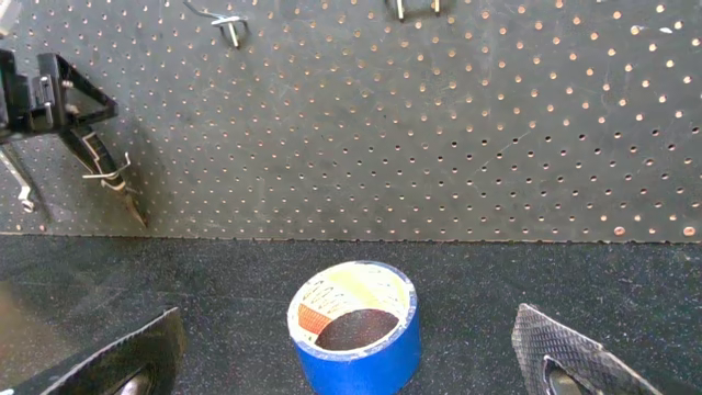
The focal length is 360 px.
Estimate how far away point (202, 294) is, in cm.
36.2
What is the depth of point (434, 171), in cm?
34.2
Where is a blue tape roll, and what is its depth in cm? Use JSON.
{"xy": [371, 369], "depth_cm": 22.1}
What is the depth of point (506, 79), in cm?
29.3
